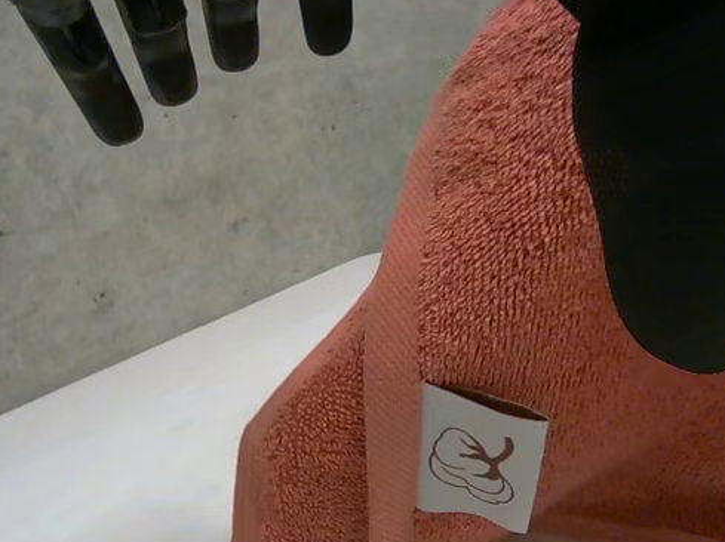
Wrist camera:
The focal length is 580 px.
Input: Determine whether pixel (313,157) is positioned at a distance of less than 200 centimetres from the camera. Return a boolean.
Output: true
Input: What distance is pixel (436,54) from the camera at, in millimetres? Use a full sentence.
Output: From the lens, pixel (436,54) is about 1142 millimetres away.
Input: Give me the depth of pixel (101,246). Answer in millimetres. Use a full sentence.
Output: The camera is separated from pixel (101,246) by 631 millimetres.
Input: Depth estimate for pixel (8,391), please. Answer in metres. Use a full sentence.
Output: From the viewpoint of this photo, pixel (8,391) is 0.554 metres away.
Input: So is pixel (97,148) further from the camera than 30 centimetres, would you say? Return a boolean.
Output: true
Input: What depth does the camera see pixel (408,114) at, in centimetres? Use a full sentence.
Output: The z-distance from the camera to pixel (408,114) is 106.2 centimetres.
